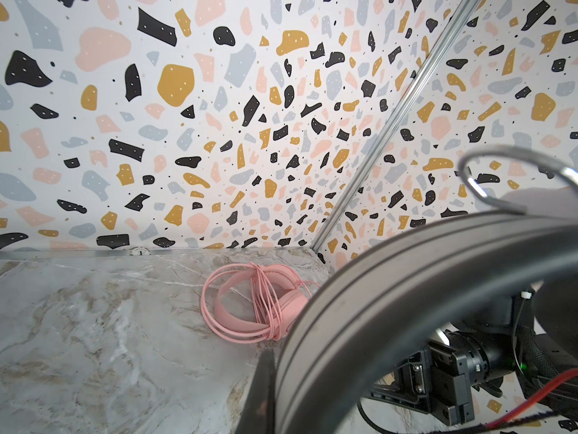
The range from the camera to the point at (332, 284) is 0.070 m.
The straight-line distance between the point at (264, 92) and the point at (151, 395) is 0.531 m.
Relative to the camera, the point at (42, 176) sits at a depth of 0.384 m.
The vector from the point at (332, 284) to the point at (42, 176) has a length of 0.515 m.
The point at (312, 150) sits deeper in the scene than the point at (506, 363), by 0.411 m.
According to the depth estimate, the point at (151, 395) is 0.334 m from the camera.
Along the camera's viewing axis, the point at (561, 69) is 0.583 m out.
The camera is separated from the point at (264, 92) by 0.516 m.
